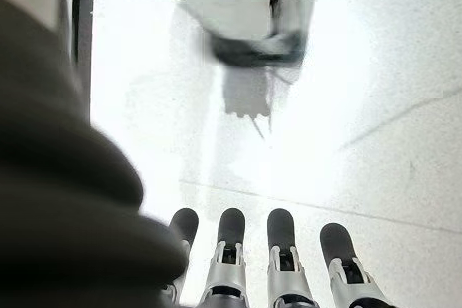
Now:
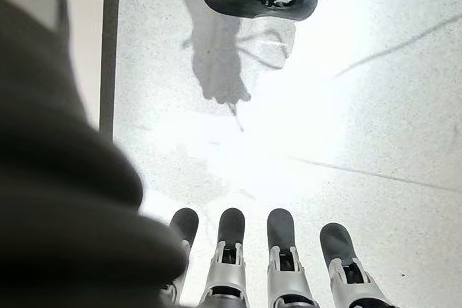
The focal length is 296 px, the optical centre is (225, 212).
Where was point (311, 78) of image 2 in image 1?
[269, 121]
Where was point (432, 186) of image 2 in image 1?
[394, 221]
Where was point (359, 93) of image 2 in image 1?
[315, 134]
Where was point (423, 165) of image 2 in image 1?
[383, 201]
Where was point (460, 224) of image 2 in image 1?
[427, 258]
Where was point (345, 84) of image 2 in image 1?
[301, 126]
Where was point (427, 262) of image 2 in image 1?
[397, 297]
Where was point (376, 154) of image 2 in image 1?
[336, 190]
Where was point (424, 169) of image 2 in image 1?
[385, 205]
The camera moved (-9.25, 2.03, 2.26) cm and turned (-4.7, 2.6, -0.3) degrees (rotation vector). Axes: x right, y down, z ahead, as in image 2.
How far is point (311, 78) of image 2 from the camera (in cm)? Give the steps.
Same point in image 1: (269, 121)
Lens distortion: small
With the camera's turn undone = (269, 121) rotated by (4.7, -2.6, 0.3) degrees = (257, 94)
Parallax in x = 257 - 311 = -54 px
Pixels from centre = 257 - 225 = 32 px
Depth = (focal length · move right - pixels from centre · move ahead) / parallax = (296 · (-9.25) - 32 · 2.26) / (-54) = (-2738 - 72.32) / (-54) = -2810.32 / (-54) = 52.0 cm
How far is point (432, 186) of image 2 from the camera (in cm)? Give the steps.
Same point in image 1: (394, 221)
Lens distortion: small
With the camera's turn undone = (394, 221) rotated by (4.7, -2.6, 0.3) degrees = (377, 198)
Parallax in x = 377 - 432 = -55 px
Pixels from centre = 377 - 225 = 152 px
Depth = (focal length · move right - pixels from centre · move ahead) / parallax = (296 · (-9.25) - 152 · 2.26) / (-55) = (-2738 - 343.52) / (-55) = -3081.52 / (-55) = 56.0 cm
